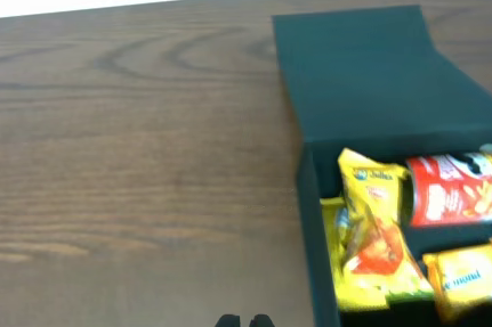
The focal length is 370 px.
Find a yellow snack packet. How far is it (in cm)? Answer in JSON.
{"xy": [466, 270], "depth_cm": 33.7}
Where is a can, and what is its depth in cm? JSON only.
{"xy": [472, 186], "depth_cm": 32.5}
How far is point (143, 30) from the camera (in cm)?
49.3
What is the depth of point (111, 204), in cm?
40.3
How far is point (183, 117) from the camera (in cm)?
44.0
